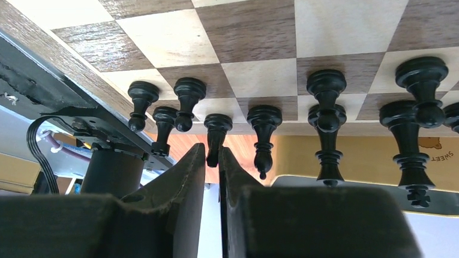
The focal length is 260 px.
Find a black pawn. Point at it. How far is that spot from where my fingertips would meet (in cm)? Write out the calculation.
Where the fingertips would meet: at (210, 149), depth ≈ 14.9 cm
Black pawn: at (420, 74), depth ≈ 9.1 cm
Ahead = object depth − fingertip depth = 9.1 − 14.9 = -5.8 cm
Right of the fingertips ≈ 7.7 cm
Down from the fingertips ≈ -3.4 cm
Straight-line distance = √(ahead² + right² + down²) = √((-5.8)² + 7.7² + (-3.4)²) = 10.2 cm
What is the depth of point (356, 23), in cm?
8.1
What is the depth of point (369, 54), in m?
0.092
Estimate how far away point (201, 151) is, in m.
0.130
